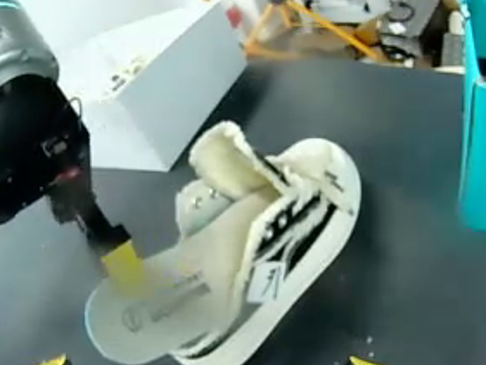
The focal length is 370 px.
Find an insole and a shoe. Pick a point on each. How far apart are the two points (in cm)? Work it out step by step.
Insole: at (180, 301), depth: about 25.2 cm
Shoe: at (265, 224), depth: about 26.2 cm
Offset in the image plane: about 8.1 cm
Depth offset = 26.2 - 25.2 = 1.0 cm
Total distance = sqrt(offset in the image plane^2 + depth offset^2) = sqrt(8.1^2 + 1.0^2) = 8.2 cm
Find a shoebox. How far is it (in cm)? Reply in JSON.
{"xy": [149, 78], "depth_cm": 45.4}
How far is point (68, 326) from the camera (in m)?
0.420
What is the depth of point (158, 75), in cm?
46.5
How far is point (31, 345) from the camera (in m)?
0.429
